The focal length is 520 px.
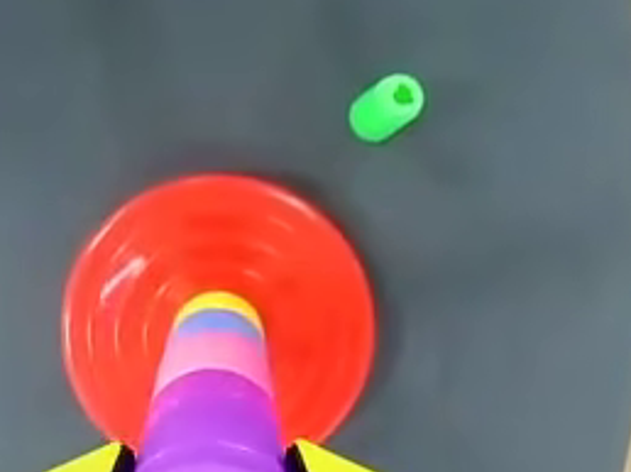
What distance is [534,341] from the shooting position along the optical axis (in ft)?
1.02

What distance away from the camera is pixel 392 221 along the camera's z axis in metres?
0.30

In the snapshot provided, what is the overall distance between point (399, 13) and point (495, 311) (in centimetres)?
19.2

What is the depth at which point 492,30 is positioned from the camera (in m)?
0.31

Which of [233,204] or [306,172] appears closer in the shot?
[233,204]

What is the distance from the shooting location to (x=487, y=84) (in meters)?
0.31

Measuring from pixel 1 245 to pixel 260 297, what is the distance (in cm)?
15.5

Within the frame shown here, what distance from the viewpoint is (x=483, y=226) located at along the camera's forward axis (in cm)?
30.6

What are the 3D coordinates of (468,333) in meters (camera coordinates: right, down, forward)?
(0.095, 0.058, 0.304)

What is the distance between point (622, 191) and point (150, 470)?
35.3 centimetres

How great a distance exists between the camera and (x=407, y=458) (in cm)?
29.8

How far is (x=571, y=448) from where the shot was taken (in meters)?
0.32

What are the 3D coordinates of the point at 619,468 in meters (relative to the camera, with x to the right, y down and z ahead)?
(0.249, 0.174, 0.327)

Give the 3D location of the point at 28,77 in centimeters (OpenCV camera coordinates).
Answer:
(-16.7, -9.8, 26.4)

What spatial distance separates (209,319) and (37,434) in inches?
6.50

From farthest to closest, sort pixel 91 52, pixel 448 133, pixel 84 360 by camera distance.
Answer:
pixel 448 133 → pixel 91 52 → pixel 84 360

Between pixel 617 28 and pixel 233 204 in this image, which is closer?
pixel 233 204

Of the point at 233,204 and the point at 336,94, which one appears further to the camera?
the point at 336,94

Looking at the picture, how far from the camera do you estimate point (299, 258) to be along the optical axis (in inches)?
10.47

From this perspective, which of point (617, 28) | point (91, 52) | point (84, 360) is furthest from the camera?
point (617, 28)

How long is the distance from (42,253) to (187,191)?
0.09m

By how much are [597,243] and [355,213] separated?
0.579ft

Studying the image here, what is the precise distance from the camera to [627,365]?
0.33 metres
